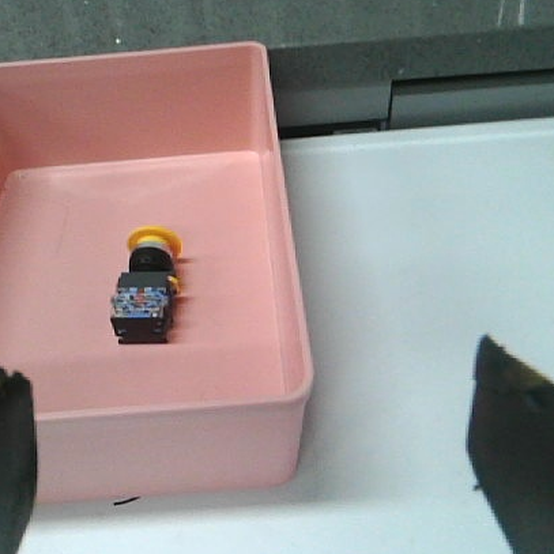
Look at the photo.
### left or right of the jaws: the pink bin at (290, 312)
right

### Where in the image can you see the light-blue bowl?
light-blue bowl not found

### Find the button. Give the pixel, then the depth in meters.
(149, 283), 0.442 m

